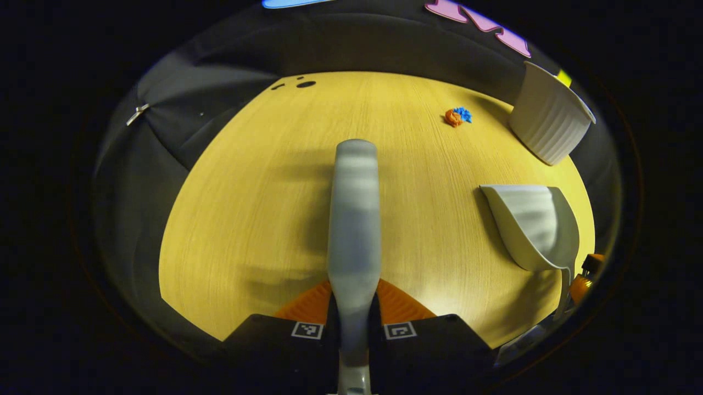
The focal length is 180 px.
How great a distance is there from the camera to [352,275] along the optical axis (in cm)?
10.0

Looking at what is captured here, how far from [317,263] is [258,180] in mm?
141

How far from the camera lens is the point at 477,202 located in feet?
0.580

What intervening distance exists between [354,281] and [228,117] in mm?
647

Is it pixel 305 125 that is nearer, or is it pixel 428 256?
pixel 428 256

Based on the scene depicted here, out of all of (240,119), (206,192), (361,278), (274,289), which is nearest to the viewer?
(361,278)

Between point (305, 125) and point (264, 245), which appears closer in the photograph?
point (264, 245)

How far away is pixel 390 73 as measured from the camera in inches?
14.60

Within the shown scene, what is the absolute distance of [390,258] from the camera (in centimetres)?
15.7

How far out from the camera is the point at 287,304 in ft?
0.298

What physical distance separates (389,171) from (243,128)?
11.65 inches

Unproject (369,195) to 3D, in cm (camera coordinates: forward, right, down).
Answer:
(12.4, 1.3, -0.5)

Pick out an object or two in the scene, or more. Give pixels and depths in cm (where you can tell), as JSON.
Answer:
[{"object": "bin", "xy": [550, 129]}, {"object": "trash", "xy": [456, 117], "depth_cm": 23.1}, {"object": "grey broom", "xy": [355, 208], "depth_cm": 11.8}, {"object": "wooden table", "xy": [247, 192], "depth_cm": 19.8}, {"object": "dustpan", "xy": [535, 225]}]

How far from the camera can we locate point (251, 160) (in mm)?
225

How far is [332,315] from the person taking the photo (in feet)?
0.277

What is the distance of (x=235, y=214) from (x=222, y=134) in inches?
9.24

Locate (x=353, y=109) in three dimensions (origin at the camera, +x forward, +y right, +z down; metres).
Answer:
(0.272, 0.004, -0.185)

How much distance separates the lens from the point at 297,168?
0.696 feet
